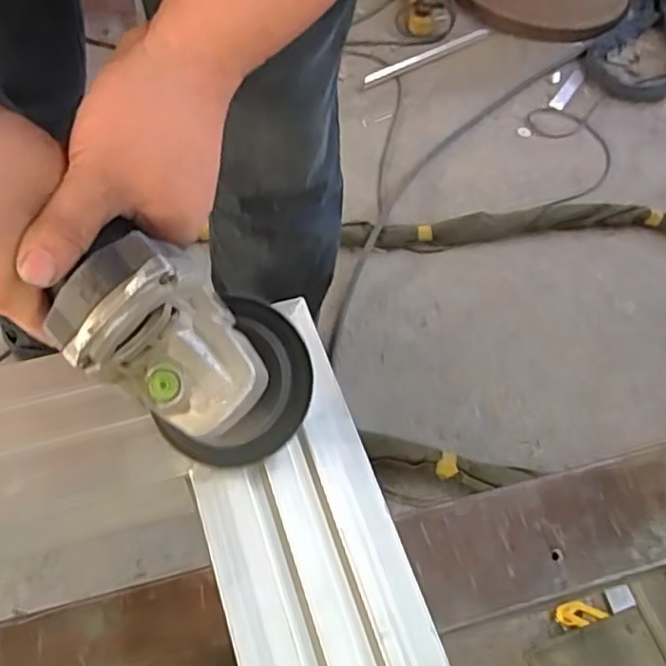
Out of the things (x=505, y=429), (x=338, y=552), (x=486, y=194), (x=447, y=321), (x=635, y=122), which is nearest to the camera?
(x=338, y=552)

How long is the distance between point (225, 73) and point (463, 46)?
1.345 metres

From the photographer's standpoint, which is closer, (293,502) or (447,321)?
(293,502)

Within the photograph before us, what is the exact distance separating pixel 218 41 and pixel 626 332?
966 mm

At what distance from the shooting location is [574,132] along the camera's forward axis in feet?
4.517

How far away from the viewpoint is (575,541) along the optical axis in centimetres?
43.2

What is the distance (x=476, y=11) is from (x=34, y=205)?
1.495m

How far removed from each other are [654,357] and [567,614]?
45.5cm

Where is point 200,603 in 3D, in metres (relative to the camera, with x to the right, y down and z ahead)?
(-0.081, 0.167, 0.386)

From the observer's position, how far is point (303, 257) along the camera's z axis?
66.2cm

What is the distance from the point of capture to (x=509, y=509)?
44.1cm

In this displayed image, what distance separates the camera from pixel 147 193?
0.970ft

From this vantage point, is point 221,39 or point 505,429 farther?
point 505,429

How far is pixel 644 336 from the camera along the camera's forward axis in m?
1.077

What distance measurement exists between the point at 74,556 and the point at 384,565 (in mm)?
588

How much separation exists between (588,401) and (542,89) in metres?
0.757

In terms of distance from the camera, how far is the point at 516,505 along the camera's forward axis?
44.3 cm

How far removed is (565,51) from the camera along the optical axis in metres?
1.515

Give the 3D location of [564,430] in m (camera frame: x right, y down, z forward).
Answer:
(0.345, 0.148, 0.970)

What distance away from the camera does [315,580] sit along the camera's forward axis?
0.337 meters

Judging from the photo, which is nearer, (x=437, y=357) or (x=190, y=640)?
(x=190, y=640)

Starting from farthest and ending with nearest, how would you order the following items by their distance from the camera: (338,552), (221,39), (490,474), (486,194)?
(486,194) > (490,474) > (338,552) > (221,39)

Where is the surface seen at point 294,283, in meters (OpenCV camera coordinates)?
(-0.040, -0.051, 0.682)
